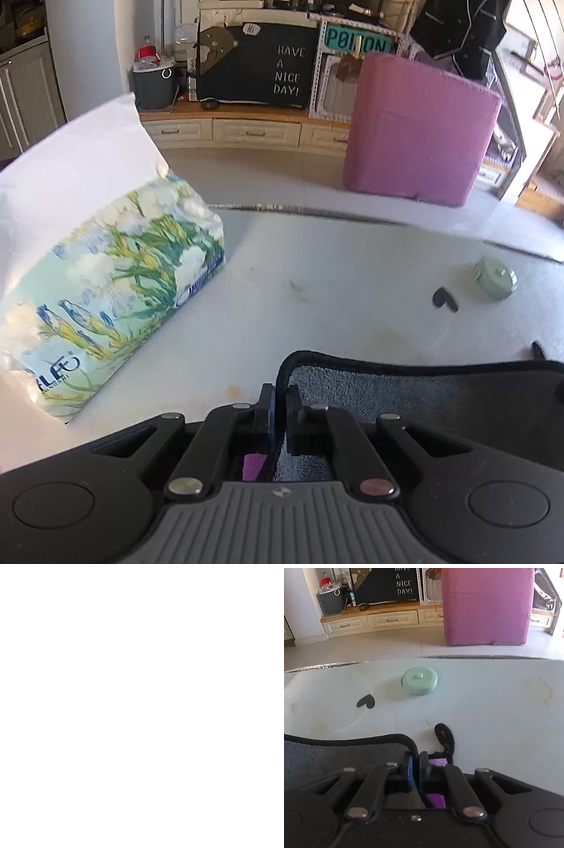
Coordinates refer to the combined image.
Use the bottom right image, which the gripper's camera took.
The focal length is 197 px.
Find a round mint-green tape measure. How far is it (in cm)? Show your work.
Pixel: (419, 683)
Endpoints: (400, 680), (437, 680)
Size in pixels = 437 − 400 = 37 px
True size ≈ 5.2 cm
Distance = focal length × true size ÷ size in pixels = 197 × 5.2 ÷ 37 = 27.7 cm
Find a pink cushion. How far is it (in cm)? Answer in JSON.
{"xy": [487, 602], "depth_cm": 127.9}
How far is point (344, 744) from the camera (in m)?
0.23
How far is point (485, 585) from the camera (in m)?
1.19
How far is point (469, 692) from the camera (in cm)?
26.8
